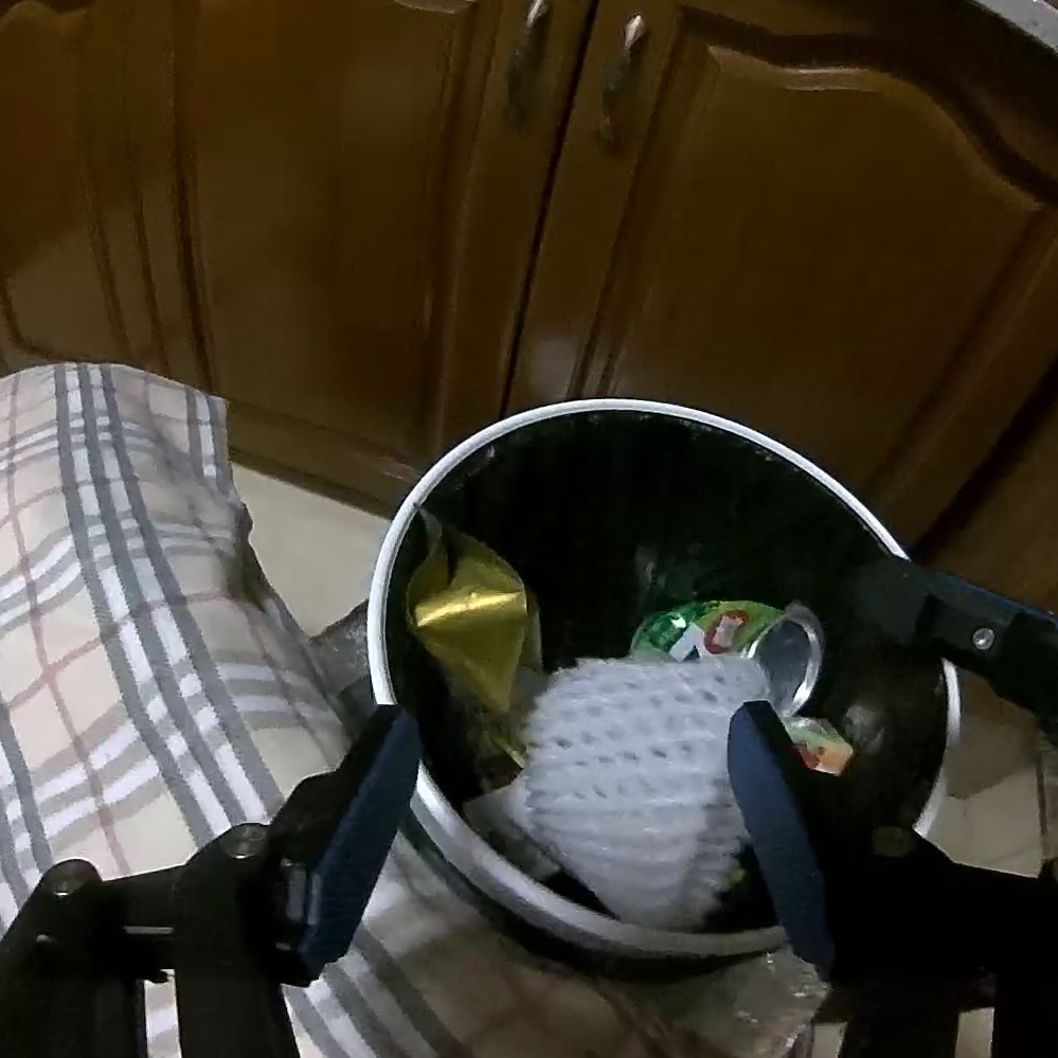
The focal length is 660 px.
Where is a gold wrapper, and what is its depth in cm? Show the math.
Location: (471, 610)
Edge pixels: (406, 587), (531, 650)
Size in the image = √((531 - 406)² + (650 - 587)²) = 140 px
Actual size ≈ 4.0 cm
Depth = focal length × actual size / size in the image = 660 × 4.0 / 140 = 18.9 cm
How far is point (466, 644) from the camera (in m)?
0.18
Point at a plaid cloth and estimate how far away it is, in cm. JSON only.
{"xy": [24, 648], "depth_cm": 15.7}
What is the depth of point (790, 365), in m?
0.53
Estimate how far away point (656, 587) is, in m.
0.31
